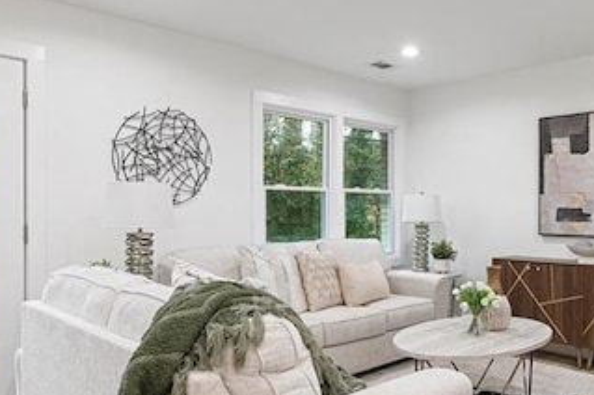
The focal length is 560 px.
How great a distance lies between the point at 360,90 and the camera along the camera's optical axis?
5.33 m

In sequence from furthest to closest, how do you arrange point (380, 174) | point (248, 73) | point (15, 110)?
point (380, 174), point (248, 73), point (15, 110)

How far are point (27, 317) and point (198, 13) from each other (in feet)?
7.32

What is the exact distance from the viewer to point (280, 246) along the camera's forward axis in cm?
426

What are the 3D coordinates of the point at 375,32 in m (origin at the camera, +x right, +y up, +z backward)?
(0.57, 1.17, -3.96)

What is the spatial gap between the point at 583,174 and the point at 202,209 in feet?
9.81

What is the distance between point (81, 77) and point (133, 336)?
2.54m

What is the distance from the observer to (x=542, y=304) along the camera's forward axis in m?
4.11

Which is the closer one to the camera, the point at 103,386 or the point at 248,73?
the point at 103,386

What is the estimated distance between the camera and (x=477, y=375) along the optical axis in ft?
12.4

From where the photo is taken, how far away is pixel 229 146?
439 cm

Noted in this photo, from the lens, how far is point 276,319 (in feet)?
4.87

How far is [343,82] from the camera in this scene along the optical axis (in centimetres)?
518

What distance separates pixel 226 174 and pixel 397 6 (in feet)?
5.84

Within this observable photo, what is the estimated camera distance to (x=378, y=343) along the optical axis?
12.6 feet

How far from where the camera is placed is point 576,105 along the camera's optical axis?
14.3 ft

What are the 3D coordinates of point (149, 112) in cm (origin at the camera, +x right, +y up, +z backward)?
(-98, 58, -402)

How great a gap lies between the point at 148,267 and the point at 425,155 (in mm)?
3124

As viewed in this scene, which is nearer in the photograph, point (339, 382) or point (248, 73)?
point (339, 382)

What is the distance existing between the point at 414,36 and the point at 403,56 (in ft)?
1.76

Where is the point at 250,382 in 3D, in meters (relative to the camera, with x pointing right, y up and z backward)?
(-0.11, -0.45, -1.38)

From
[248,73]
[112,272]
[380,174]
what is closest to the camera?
[112,272]

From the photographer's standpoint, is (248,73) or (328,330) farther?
(248,73)
